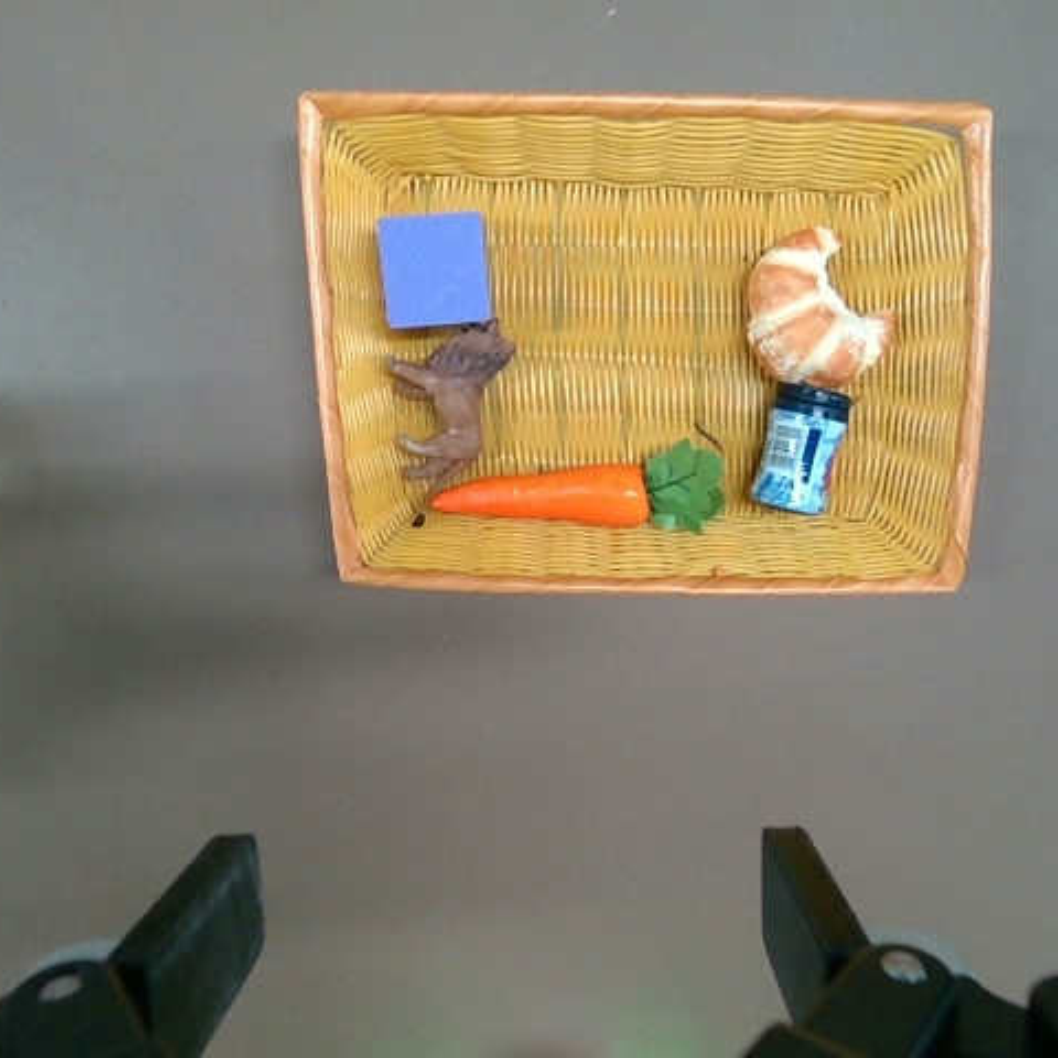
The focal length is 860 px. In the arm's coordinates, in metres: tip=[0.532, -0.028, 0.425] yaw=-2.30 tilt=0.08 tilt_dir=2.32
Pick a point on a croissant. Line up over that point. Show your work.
Croissant: at (810, 340)
Going straight down, the gripper lands at: (552, 504)
Gap right in the picture ≈ 0.158 m
Gap up in the picture ≈ 0.102 m
Picture right, in the arm's axes = (cos(yaw), sin(yaw)) = (cos(-2.30), sin(-2.30)) = (-0.666, -0.746)
Picture up, in the arm's axes = (-sin(yaw), cos(yaw)) = (0.746, -0.666)
Move = gap right × picture right + gap up × picture up = 0.158 × (-0.666, -0.746) + 0.102 × (0.746, -0.666) = (-0.029, -0.186) m
Goal = tip + move = (0.532, -0.028) + (-0.029, -0.186) = (0.503, -0.214) m
Length of the move = √((-0.029)² + (-0.186)²) = 0.188 m
Lined up already (within 0.02 m)? 0.188 ≥ 0.02, so no
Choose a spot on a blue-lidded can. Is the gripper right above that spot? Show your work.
Blue-lidded can: at (810, 417)
Going straight down, the gripper lands at: (552, 504)
Gap right in the picture ≈ 0.160 m
Gap up in the picture ≈ 0.056 m
Picture right, in the arm's axes = (cos(yaw), sin(yaw)) = (cos(-2.30), sin(-2.30)) = (-0.666, -0.746)
Picture up, in the arm's axes = (-sin(yaw), cos(yaw)) = (0.746, -0.666)
Move = gap right × picture right + gap up × picture up = 0.160 × (-0.666, -0.746) + 0.056 × (0.746, -0.666) = (-0.065, -0.157) m
Goal = tip + move = (0.532, -0.028) + (-0.065, -0.157) = (0.467, -0.185) m
Length of the move = √((-0.065)² + (-0.157)²) = 0.170 m
Lined up (within 0.02 m)? 0.170 ≥ 0.02, so no
